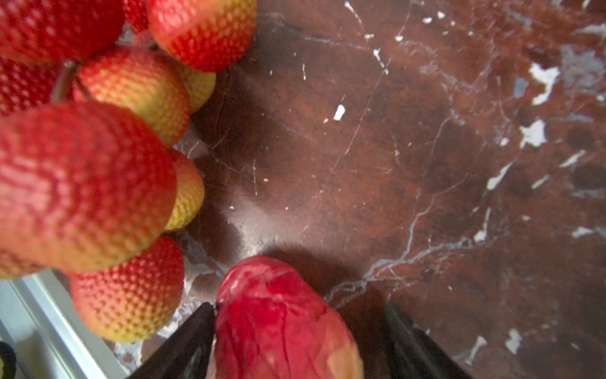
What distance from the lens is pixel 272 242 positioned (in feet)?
0.362

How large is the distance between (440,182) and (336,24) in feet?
0.299

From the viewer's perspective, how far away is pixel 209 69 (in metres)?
0.081

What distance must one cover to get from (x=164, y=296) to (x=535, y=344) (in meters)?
0.149

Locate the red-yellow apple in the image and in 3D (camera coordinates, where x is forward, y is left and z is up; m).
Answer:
[278, 321], at (0.074, 0.006, -0.043)

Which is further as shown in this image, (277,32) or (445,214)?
(277,32)

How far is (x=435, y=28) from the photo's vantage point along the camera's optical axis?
0.336 ft

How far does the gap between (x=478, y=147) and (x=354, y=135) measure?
0.178 feet

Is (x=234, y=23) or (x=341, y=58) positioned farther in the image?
(x=341, y=58)

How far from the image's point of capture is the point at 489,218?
9.2 cm

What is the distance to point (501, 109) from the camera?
9.5 centimetres

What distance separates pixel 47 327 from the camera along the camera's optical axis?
5.34 inches

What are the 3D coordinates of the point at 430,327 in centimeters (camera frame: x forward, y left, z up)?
(9.4, -5.9, -5.6)

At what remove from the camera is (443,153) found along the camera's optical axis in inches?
3.85

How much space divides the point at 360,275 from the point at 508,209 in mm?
68

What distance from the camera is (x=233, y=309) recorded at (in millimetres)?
84

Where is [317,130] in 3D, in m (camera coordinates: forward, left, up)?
(0.110, -0.012, 0.029)

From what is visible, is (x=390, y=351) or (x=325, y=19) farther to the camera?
(x=325, y=19)
